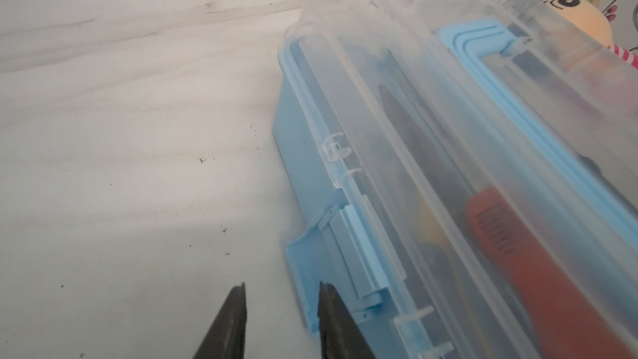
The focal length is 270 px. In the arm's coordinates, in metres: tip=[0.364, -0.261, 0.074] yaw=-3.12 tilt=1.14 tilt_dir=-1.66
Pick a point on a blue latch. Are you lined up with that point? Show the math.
Blue latch: pixel (335, 247)
Spot straight below the gripper: (254, 328)
Gap right in the image ≈ 0.024 m
Gap up in the image ≈ 0.021 m
Image right, in the arm's axes = (cos(yaw), sin(yaw)) = (cos(-3.12), sin(-3.12)) = (-1.000, -0.022)
Image up, in the arm's axes = (-sin(yaw), cos(yaw)) = (0.022, -1.000)
Move = gap right × image right + gap up × image up = 0.024 × (-1.000, -0.022) + 0.021 × (0.022, -1.000) = (-0.024, -0.022) m
New position = tip + move = (0.364, -0.261) + (-0.024, -0.022) = (0.340, -0.283) m
Length of the move = √((-0.024)² + (-0.022)²) = 0.033 m
Lined up (within 0.02 m)? 0.033 ≥ 0.02, so no
